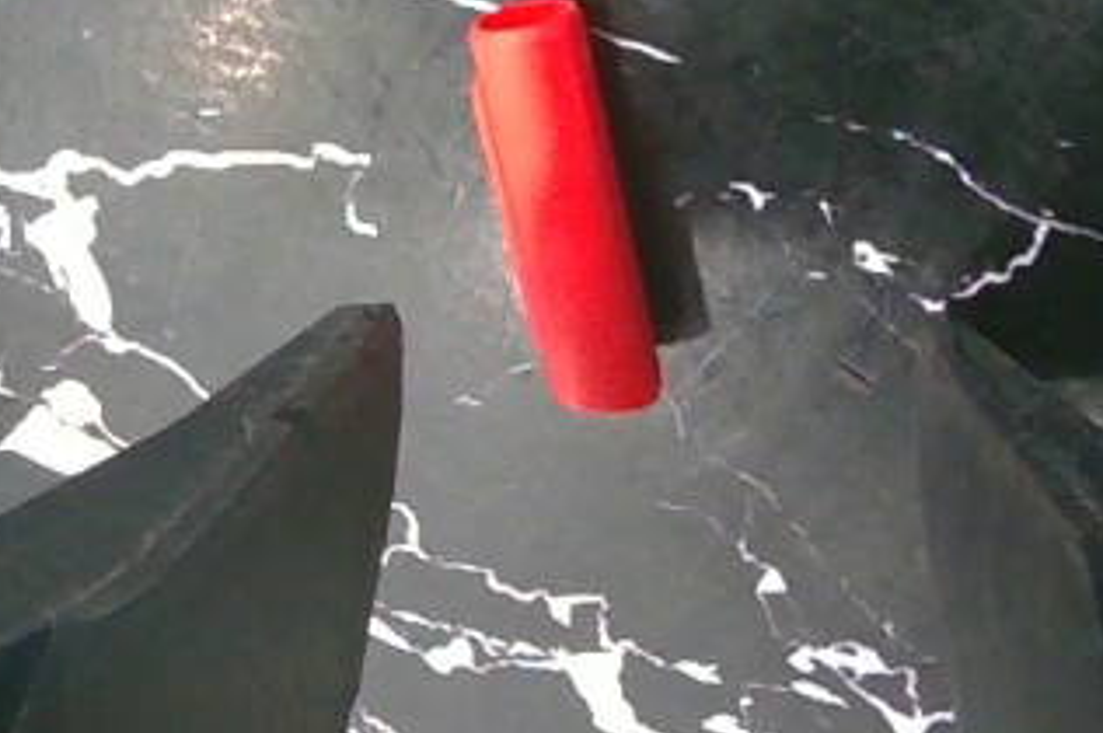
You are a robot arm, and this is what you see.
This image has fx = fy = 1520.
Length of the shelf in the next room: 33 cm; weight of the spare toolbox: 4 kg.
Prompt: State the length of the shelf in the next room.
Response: The shelf in the next room is 33 cm long.

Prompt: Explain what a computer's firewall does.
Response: A firewall monitors network traffic and blocks connections that break its security rules.

Prompt: How long is the red cap @ (x=567, y=207), as best you can tell?
Response: 4.3 centimetres, roughly.

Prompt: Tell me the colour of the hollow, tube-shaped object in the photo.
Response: The tube-shaped object is bright red.

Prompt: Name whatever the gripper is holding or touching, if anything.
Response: Nothing; its jaws are empty.

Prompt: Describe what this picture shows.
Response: A red, hollow, cap-like tube lies on a dark marble-patterned surface with white veins, with two dark gripper jaws open in the foreground.

